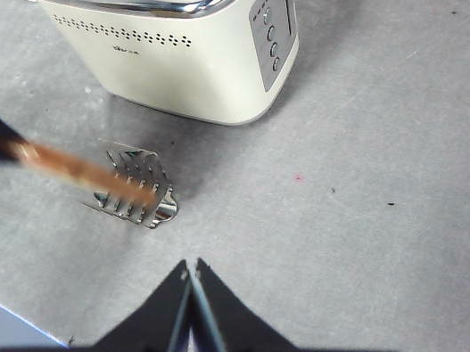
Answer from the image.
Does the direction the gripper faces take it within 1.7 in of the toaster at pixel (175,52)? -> no
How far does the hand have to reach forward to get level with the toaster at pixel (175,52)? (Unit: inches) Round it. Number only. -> 11
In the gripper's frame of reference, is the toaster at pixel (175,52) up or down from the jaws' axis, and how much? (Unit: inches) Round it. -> 2 up
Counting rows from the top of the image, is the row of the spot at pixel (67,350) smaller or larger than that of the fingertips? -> larger
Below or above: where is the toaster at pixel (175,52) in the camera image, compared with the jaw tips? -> above
